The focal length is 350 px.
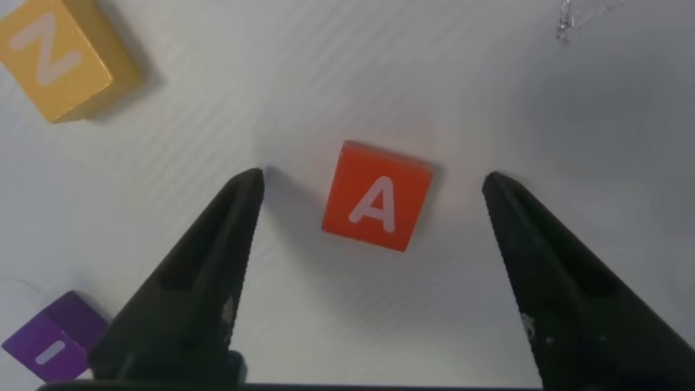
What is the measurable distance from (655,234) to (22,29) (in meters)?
0.220

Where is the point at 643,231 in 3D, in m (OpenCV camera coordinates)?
(0.110, 0.012, 0.129)

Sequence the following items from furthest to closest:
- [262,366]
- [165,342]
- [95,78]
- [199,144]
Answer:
[262,366] → [199,144] → [95,78] → [165,342]

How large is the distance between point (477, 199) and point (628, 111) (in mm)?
56

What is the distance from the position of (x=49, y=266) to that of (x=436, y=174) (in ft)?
0.535

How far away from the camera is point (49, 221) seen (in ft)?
0.460

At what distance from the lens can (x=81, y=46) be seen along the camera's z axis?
10.2cm

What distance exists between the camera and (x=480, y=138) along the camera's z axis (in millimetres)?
121

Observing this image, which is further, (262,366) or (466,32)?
(262,366)

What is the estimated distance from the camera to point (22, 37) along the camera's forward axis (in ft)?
0.338

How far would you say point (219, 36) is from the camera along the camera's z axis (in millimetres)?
115

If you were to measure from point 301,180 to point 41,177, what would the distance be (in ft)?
0.331

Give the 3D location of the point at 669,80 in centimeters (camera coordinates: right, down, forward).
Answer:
(10.5, -3.8, 11.2)

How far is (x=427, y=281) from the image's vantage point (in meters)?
0.140

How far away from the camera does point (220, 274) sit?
0.085 m

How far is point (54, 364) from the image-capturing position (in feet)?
0.471

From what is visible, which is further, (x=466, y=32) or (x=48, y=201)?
(x=48, y=201)

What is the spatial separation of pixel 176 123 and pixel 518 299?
0.412 ft

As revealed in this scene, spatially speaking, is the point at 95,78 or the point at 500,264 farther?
the point at 500,264

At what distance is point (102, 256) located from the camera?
0.144 meters

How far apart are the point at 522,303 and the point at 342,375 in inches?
3.67

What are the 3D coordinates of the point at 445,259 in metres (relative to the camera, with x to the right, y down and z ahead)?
(0.039, 0.023, 0.137)

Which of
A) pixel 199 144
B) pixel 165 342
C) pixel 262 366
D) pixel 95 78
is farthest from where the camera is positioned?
pixel 262 366
